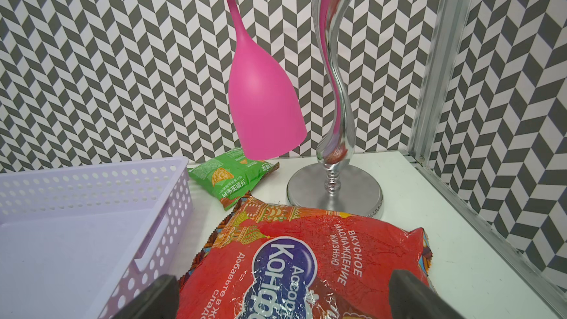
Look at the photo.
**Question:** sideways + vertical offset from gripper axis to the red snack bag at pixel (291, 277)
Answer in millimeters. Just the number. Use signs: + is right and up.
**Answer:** [17, -89]

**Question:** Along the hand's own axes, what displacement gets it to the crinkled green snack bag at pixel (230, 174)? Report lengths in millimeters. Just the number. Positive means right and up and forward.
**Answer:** [-71, -107, 257]

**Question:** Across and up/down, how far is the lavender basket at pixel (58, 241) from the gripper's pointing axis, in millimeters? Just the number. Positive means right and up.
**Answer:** [-304, -153]

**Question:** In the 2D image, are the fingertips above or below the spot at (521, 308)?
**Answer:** above

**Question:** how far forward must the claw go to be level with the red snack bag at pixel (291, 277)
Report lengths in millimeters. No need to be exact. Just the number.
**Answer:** 67

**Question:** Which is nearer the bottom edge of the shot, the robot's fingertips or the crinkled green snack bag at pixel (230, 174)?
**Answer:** the robot's fingertips

